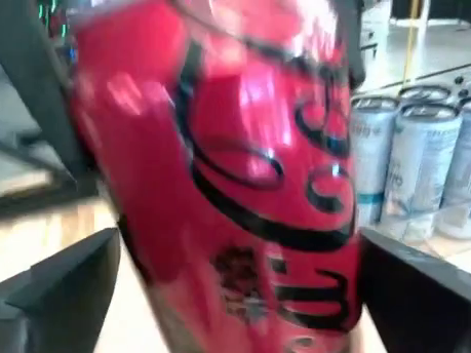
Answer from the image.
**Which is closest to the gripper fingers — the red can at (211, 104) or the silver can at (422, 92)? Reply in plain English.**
Relative to the fingertips, the closer of the red can at (211, 104) and the silver can at (422, 92) is the red can.

